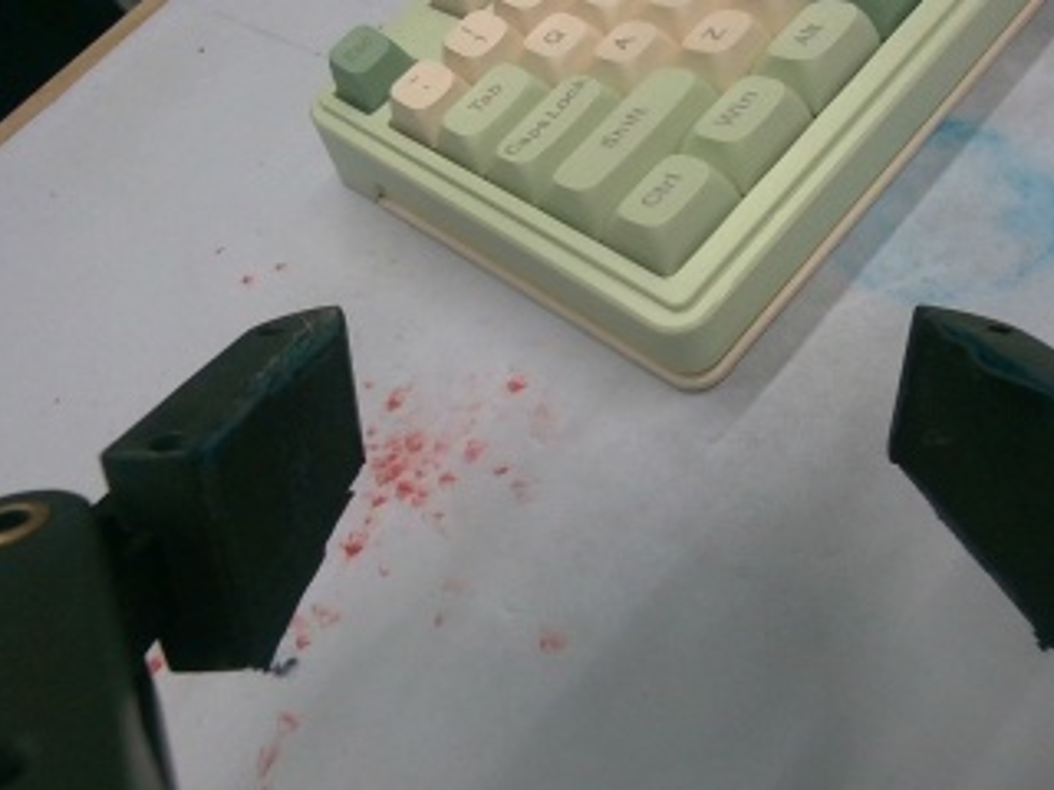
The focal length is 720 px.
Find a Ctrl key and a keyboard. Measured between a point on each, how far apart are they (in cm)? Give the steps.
Ctrl key: pixel (370, 60), depth ≈ 18.3 cm
Keyboard: pixel (643, 149), depth ≈ 14.4 cm
Gap in the image plane ≈ 7.6 cm
Depth gap = 18.3 - 14.4 = 3.9 cm
Distance = sqrt(gap in the image plane^2 + depth gap^2) = sqrt(7.6^2 + 3.9^2) = 8.5 cm
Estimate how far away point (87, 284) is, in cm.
25.0
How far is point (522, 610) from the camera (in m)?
0.136
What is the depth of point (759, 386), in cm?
14.2
